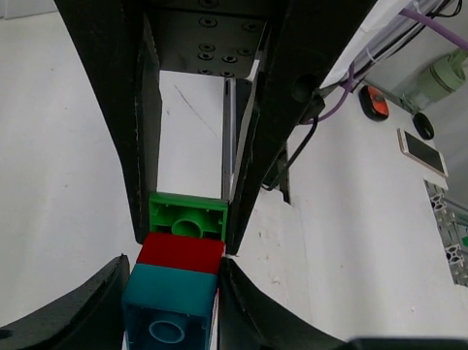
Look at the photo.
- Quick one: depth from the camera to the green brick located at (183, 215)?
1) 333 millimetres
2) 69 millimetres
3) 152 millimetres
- 3
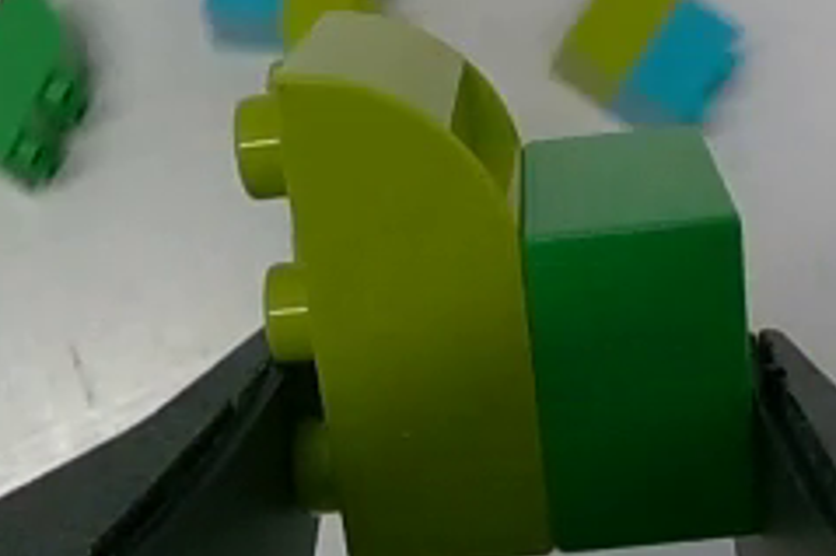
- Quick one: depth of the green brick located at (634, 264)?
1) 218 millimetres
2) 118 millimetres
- 2
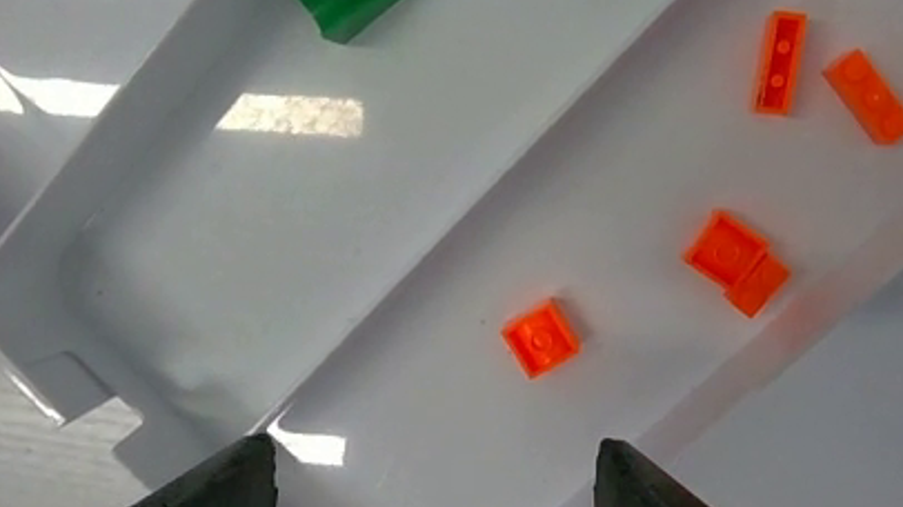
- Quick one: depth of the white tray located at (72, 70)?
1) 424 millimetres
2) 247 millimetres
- 2
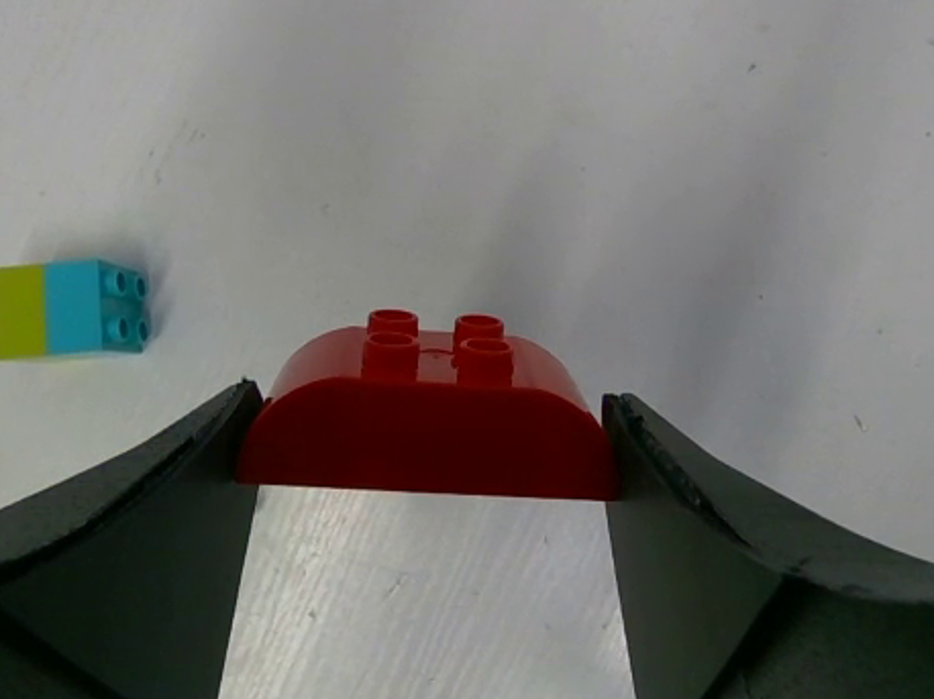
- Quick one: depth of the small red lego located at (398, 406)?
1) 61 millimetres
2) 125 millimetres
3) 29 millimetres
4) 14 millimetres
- 2
